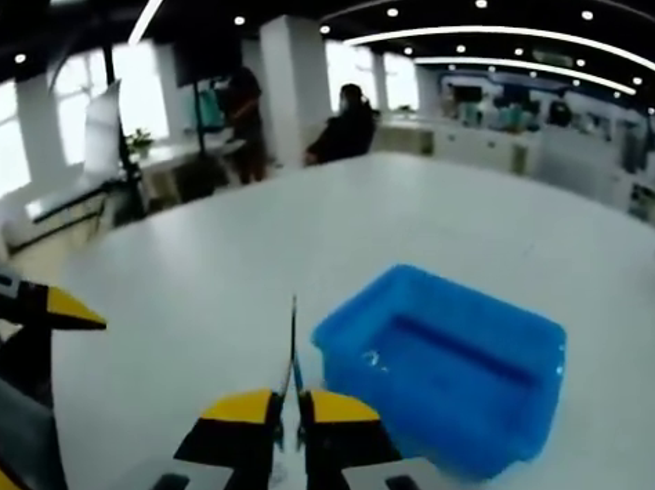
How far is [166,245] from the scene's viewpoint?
459 mm

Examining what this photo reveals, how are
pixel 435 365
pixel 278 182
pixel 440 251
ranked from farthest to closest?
pixel 278 182, pixel 440 251, pixel 435 365

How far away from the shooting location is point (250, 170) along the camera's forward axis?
253.1 centimetres

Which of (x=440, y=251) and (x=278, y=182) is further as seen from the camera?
(x=278, y=182)

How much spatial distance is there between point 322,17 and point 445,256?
15.066ft

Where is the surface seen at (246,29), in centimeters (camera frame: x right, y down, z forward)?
(-115.6, -346.4, 361.3)

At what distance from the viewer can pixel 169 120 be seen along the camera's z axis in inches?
141.25

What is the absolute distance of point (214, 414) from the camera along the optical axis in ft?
0.244

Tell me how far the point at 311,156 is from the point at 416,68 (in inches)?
195.68

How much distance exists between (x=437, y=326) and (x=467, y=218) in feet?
1.055

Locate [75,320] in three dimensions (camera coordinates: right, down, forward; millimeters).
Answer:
(-157, 49, 129)

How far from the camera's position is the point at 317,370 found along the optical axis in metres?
0.225

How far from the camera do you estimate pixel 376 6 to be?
329.7cm

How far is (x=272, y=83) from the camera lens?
3791mm

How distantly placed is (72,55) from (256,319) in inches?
184.91

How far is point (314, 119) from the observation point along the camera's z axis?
13.143ft

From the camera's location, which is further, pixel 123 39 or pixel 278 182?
pixel 123 39
